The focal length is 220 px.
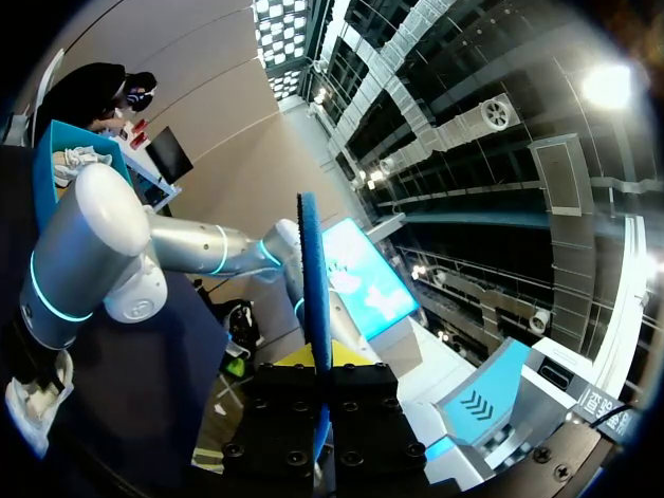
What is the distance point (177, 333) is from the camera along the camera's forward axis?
1.975 ft

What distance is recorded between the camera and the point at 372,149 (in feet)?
21.023

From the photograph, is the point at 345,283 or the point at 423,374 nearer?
the point at 345,283

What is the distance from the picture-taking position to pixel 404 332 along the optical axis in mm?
2346

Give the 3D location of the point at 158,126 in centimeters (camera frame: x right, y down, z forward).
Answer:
(-182.7, -132.5, 155.7)

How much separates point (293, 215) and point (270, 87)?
61.01 inches

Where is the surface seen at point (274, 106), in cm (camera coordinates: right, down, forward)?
(-67.1, -169.8, 220.0)

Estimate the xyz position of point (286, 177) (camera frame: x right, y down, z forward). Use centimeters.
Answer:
(-49.2, -77.7, 229.3)

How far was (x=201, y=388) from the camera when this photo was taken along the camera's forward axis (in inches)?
21.20

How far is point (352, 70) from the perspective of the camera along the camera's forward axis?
4.398m

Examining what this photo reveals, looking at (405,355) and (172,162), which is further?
(405,355)

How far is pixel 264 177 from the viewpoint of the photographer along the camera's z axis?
7.425 ft

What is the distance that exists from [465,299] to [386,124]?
19.477ft

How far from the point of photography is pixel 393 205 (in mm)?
7327

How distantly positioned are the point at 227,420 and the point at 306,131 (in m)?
7.998

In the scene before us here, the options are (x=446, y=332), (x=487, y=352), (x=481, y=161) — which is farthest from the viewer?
(x=446, y=332)

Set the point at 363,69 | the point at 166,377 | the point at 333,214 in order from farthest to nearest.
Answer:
the point at 363,69
the point at 333,214
the point at 166,377

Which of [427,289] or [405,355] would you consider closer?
[405,355]

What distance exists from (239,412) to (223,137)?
2897mm

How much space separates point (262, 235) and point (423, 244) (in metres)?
6.111

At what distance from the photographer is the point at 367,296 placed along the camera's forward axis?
1.705m

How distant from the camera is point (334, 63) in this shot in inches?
182.50

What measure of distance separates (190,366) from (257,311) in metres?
1.602
